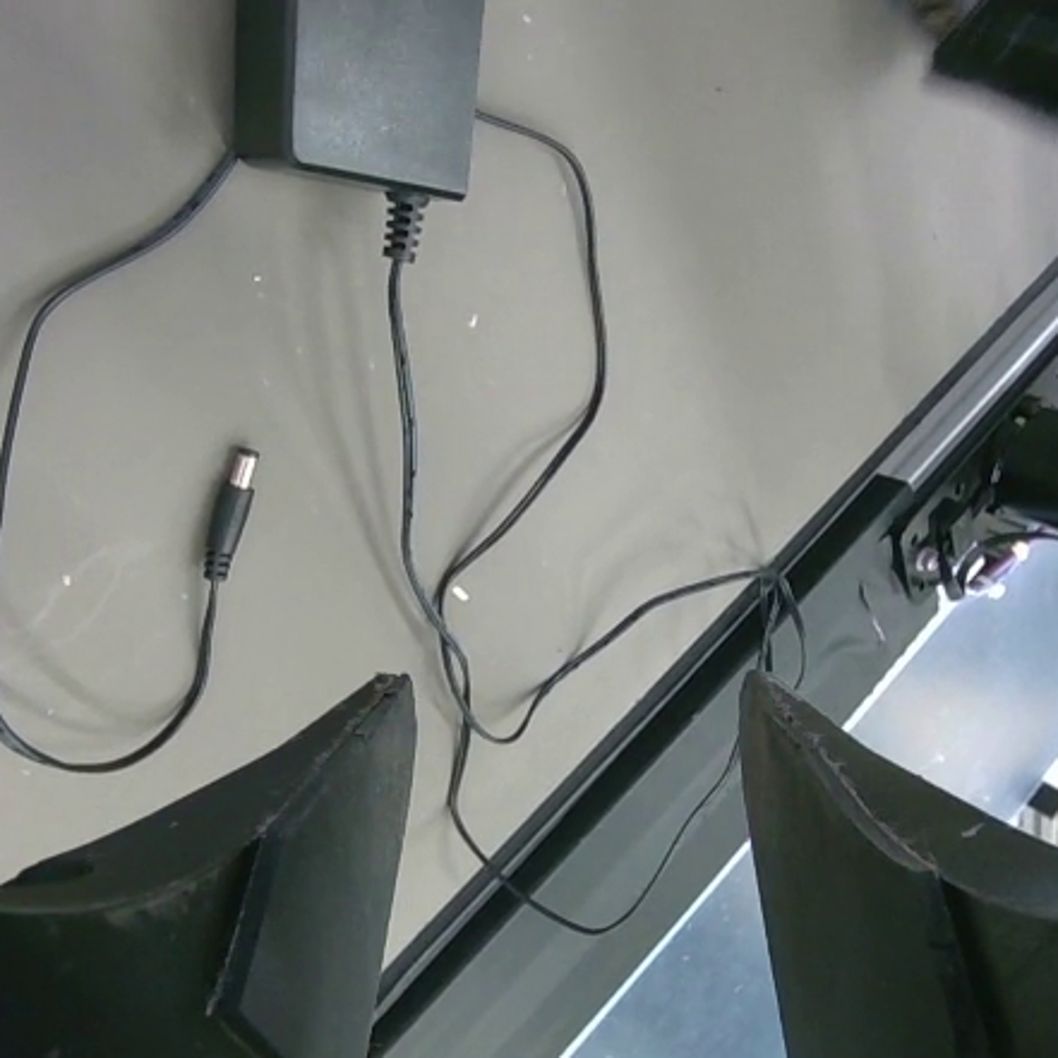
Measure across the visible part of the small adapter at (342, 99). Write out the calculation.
Real size ≈ 5.2 cm
Endpoints: (236, 99), (473, 99)
Size in the image = 473 - 236 = 237 px
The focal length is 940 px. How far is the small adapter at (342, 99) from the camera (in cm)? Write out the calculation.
Depth = focal length × real size / size in the image = 940 × 5.2 / 237 = 20.6 cm
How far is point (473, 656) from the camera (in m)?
0.33
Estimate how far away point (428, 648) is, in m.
0.32
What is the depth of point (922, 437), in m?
0.48
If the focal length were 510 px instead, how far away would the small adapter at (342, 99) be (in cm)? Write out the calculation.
Depth = focal length × real size / size in the image = 510 × 5.2 / 237 = 11.2 cm
